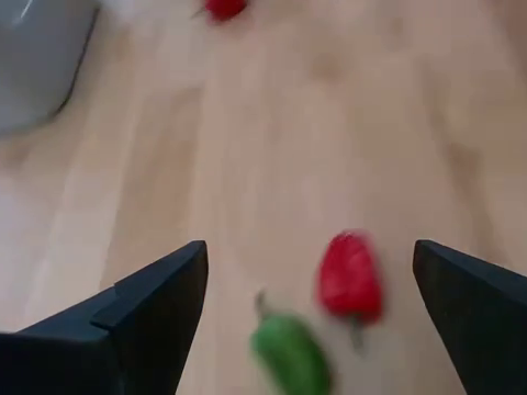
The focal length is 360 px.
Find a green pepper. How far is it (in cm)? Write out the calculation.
Pixel: (287, 347)
Edge pixels: (261, 364), (311, 333)
Size in the image = √((311 - 261)² + (364 - 333)²) = 59 px
Physical size ≈ 2.3 cm
Depth = focal length × physical size / size in the image = 360 × 2.3 / 59 = 14.0 cm
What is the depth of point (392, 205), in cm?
17.0
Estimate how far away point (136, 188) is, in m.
0.219
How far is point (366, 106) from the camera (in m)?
0.204
